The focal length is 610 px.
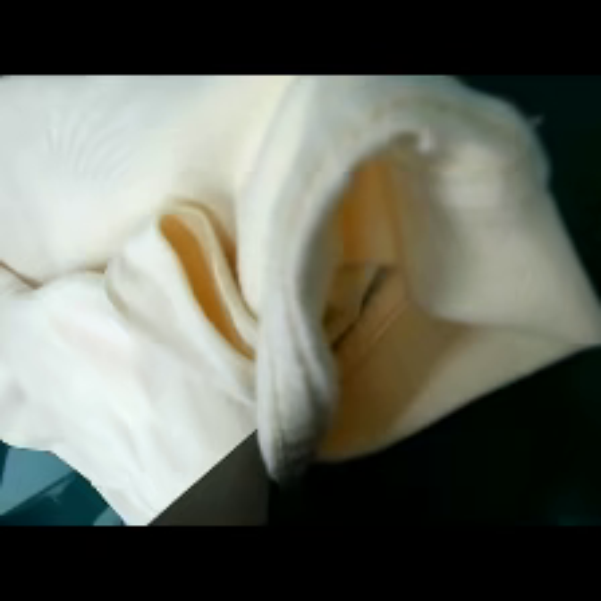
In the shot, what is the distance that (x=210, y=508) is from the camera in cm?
11.3
